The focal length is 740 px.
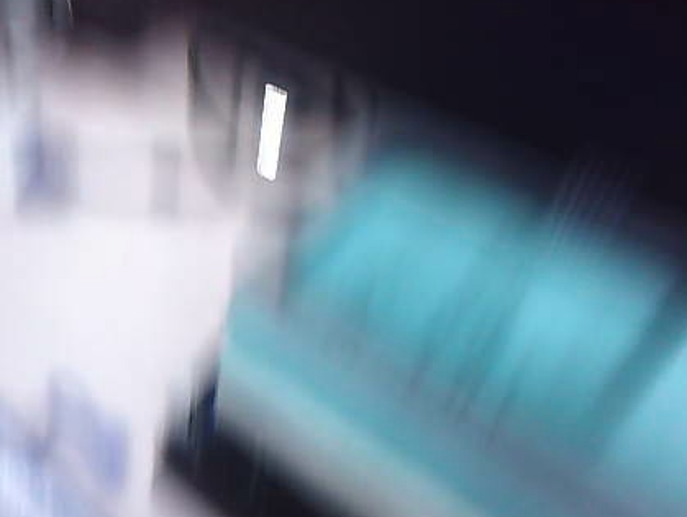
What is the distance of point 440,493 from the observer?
305mm

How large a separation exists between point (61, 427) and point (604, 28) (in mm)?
334

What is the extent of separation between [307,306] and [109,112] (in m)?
0.341

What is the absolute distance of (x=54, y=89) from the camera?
0.608 metres

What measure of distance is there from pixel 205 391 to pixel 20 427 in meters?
0.120

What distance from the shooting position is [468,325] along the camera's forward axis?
1.085 ft

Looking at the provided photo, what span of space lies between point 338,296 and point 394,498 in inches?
3.55

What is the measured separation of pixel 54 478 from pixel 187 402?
3.46 inches

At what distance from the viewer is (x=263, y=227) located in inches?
20.12

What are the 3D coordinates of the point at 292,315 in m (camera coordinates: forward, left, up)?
(0.328, 0.023, -0.025)

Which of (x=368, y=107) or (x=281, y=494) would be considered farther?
(x=281, y=494)

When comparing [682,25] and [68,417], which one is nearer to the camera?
[682,25]

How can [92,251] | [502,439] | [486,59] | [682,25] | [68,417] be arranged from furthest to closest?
[92,251], [68,417], [502,439], [486,59], [682,25]

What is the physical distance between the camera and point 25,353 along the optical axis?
437mm

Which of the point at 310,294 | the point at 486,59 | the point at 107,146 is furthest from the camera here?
the point at 107,146

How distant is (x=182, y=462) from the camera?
374 mm

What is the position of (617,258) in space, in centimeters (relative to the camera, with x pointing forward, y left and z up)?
(35.4, -12.6, 0.0)

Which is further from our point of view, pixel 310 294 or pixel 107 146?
pixel 107 146

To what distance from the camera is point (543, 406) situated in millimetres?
305

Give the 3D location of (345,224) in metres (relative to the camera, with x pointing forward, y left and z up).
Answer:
(0.368, -0.001, 0.017)

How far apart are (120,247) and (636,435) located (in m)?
0.339

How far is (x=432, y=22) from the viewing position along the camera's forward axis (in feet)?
0.839

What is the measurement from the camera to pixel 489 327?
0.330m
